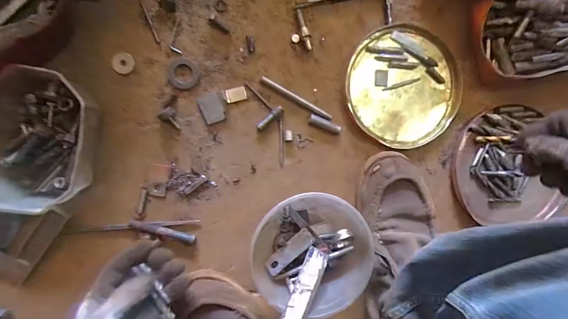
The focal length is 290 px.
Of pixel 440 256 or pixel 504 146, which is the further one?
pixel 504 146

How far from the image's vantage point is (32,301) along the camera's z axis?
0.51 meters

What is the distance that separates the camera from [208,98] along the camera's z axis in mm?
431

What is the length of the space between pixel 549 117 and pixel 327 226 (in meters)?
0.33

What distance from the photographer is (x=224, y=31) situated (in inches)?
16.37

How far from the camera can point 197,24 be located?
0.41m

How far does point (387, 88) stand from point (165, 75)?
338 millimetres

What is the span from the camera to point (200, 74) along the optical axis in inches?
16.76

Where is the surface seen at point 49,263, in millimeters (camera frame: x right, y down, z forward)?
(-370, 164, 467)

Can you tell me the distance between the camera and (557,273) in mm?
149

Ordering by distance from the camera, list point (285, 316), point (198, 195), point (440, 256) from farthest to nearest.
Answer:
point (198, 195), point (285, 316), point (440, 256)

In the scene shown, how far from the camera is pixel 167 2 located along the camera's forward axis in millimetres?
401

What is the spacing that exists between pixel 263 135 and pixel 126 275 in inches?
10.13

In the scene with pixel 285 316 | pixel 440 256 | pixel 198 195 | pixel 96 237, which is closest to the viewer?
pixel 440 256

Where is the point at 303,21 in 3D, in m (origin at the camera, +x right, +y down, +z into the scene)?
(0.028, -0.201, 0.413)

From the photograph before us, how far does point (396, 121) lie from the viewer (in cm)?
45.5

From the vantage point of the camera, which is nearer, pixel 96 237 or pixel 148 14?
pixel 148 14

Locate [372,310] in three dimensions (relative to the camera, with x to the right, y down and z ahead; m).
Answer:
(0.127, 0.216, 0.409)

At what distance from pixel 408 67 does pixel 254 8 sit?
0.829ft

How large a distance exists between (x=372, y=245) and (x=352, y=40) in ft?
0.99

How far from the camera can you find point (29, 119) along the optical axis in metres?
0.38

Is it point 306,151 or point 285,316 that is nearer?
point 285,316

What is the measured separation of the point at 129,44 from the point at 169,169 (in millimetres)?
187
